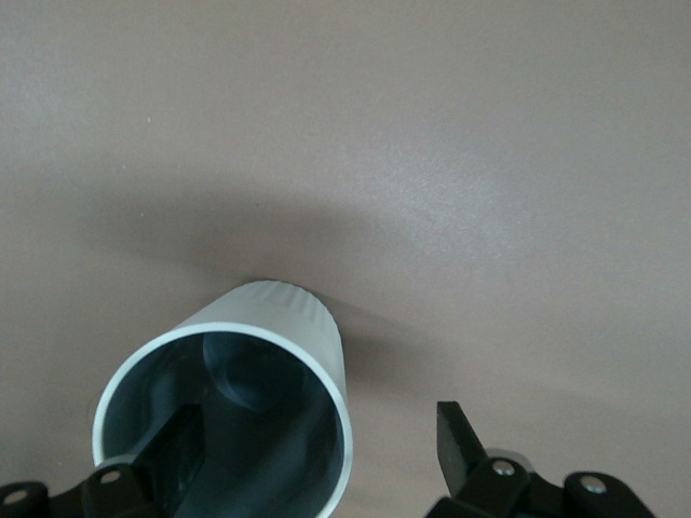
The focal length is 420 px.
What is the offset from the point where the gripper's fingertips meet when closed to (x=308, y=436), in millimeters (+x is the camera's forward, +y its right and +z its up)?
(25, -7, -20)

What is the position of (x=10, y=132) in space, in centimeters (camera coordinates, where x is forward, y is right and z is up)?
(19.9, -16.3, 6.2)

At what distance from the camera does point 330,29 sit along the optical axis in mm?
195

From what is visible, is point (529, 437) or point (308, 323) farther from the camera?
point (529, 437)

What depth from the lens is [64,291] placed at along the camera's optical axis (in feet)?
0.690

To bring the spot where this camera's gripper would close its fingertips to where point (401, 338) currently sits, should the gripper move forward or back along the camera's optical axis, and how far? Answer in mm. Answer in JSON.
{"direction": "forward", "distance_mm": 53}

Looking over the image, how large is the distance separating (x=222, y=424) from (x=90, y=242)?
112 mm

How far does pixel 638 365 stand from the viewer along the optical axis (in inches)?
8.71

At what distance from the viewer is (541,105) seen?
0.202 m

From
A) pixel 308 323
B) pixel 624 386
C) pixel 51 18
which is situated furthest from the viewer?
pixel 624 386

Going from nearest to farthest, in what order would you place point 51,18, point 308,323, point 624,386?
point 308,323 → point 51,18 → point 624,386

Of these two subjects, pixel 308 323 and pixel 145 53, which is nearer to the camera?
pixel 308 323

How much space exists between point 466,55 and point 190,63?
0.131 m

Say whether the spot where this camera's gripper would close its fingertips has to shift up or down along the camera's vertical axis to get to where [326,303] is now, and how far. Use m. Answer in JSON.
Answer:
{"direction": "up", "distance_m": 0.038}

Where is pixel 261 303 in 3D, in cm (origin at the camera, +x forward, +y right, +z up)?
(16.2, -3.4, -1.7)

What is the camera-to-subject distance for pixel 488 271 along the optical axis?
8.38 inches

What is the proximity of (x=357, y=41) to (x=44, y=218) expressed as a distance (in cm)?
17.6

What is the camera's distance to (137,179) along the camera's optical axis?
0.203 meters

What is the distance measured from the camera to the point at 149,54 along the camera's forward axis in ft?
0.641

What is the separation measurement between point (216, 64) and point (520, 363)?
0.703 ft

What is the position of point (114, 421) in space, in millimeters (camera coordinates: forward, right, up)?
(134, -76, -52)

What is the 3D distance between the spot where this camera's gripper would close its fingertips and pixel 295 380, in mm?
57

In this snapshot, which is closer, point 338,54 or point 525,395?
point 338,54

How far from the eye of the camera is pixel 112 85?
197mm

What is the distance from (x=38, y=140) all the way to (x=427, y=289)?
0.204 meters

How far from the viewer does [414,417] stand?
0.223m

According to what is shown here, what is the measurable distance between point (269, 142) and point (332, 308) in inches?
3.45
